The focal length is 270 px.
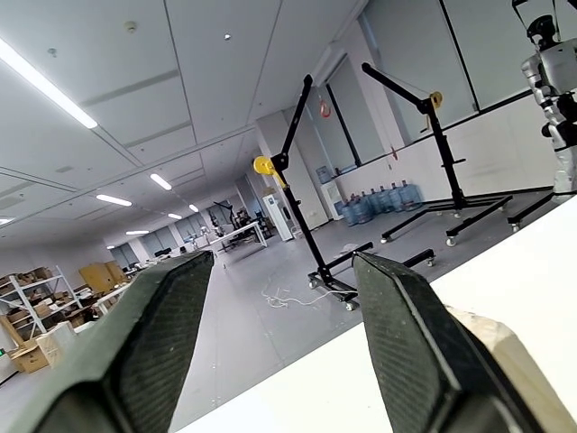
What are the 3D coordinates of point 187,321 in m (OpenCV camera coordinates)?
(-0.029, 0.024, 0.078)

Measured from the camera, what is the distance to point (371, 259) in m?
0.088

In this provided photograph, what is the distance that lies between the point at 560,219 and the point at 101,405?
2.699 feet

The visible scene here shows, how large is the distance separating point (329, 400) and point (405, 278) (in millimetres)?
394

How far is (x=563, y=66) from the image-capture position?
4.990 ft

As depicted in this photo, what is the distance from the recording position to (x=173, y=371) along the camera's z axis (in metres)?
0.070

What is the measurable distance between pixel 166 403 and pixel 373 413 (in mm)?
359

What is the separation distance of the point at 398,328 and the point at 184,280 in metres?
0.057

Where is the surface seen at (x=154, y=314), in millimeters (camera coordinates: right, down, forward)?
(-30, 17, 61)

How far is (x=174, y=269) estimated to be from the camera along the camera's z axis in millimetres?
73

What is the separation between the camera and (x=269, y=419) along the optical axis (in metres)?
0.408

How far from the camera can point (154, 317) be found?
0.061 meters

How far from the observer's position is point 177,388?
0.239ft

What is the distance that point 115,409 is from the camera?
0.050 metres

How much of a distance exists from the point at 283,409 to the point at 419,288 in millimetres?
426

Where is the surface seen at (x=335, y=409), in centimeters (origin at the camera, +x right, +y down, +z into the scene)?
(6.5, 23.6, 37.5)

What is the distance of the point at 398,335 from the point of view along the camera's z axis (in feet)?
0.222

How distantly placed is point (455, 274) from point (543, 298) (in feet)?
0.536
